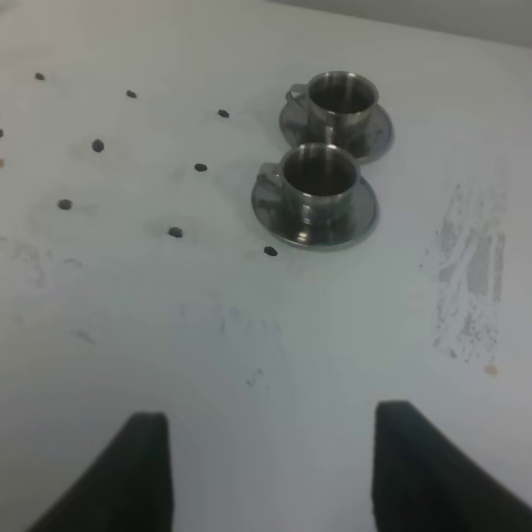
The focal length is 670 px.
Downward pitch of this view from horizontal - 49 deg
